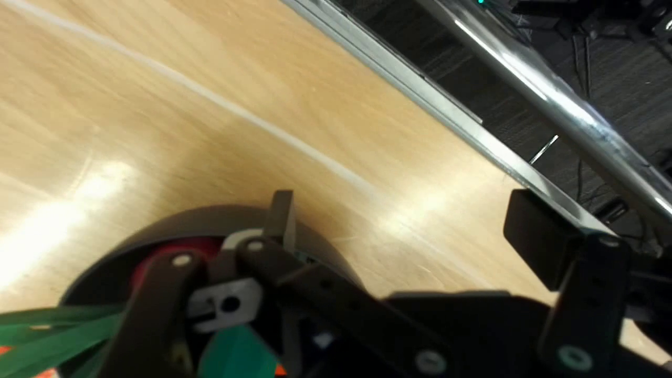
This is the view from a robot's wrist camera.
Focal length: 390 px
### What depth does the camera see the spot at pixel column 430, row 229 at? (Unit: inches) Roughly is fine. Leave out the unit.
10

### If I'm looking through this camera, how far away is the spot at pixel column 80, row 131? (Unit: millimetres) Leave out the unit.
202

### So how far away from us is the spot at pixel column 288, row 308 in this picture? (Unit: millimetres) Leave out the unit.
94

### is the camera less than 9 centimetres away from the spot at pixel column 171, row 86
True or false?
false

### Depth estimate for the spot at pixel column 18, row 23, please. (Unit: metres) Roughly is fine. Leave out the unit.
0.18

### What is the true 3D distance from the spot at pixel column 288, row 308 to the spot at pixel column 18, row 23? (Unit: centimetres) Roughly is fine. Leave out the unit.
19

